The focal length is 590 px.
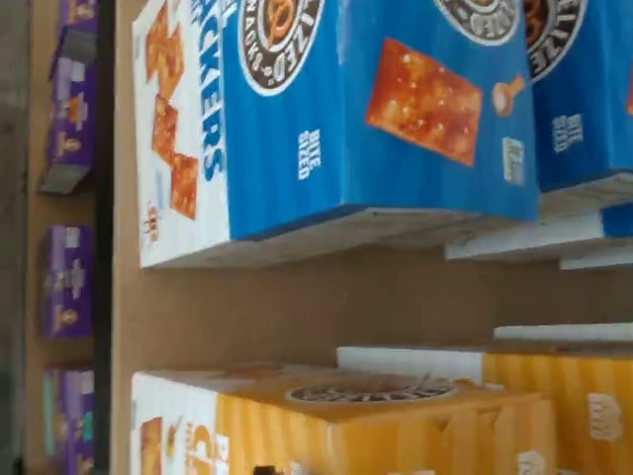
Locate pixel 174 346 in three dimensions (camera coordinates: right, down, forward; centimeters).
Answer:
(-8.4, 5.5, 33.5)

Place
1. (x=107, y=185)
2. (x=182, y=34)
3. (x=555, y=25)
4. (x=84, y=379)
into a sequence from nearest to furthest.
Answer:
(x=555, y=25) < (x=182, y=34) < (x=107, y=185) < (x=84, y=379)

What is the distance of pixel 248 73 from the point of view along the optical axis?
0.673 ft

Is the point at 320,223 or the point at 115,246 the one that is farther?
the point at 115,246

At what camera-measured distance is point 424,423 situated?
14.5cm

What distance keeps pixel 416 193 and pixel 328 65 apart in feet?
0.137

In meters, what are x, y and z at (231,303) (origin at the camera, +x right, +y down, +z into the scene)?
(-0.055, 0.033, 0.354)

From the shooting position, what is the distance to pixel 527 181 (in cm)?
17.8

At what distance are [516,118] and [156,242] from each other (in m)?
0.192

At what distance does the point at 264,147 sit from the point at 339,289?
0.210m

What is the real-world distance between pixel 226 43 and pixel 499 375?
0.178m

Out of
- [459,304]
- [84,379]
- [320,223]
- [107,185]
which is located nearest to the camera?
[320,223]

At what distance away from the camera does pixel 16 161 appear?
0.969 m

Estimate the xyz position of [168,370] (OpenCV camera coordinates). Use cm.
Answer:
(-8.5, 6.6, 32.3)

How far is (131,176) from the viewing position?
0.335 meters

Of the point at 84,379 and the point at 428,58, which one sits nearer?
the point at 428,58

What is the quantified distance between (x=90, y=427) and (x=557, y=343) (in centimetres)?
60.3

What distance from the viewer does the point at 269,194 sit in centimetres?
18.9

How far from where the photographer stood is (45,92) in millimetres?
941

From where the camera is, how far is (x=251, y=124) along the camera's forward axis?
0.660ft

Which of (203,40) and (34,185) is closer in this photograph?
(203,40)

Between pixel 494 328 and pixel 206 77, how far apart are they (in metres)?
0.303

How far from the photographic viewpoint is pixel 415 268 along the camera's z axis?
1.397ft
